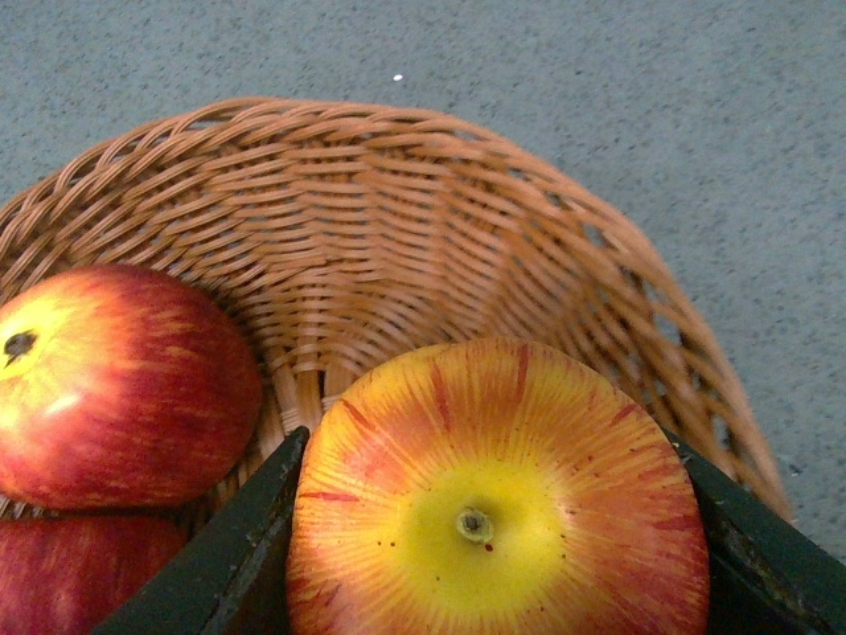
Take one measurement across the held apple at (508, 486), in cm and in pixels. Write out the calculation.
Physical size ≈ 5.7 cm
Endpoints: (298, 486), (692, 486)
Size in the image = 692 - 298 = 394 px
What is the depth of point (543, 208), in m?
0.145
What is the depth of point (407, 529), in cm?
6.8
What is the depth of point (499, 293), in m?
0.172
